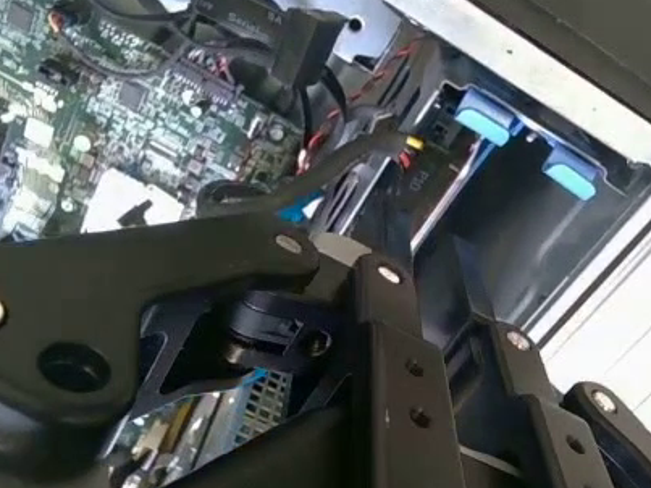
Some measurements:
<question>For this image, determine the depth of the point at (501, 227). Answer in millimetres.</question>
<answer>Along the camera's viewing axis, the point at (501, 227) is 273 millimetres out.</answer>
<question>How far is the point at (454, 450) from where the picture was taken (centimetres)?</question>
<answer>Measured from the camera, the point at (454, 450) is 8.0 centimetres away.</answer>
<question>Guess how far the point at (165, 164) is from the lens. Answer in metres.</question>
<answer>The point at (165, 164) sits 0.355 metres from the camera.</answer>
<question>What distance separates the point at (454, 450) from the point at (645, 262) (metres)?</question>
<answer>The direct distance between the point at (454, 450) and the point at (645, 262) works out to 0.332 metres.</answer>
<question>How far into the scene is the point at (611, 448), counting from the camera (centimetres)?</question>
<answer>Measured from the camera, the point at (611, 448) is 10.4 centimetres away.</answer>
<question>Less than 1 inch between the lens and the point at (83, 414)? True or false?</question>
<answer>False</answer>
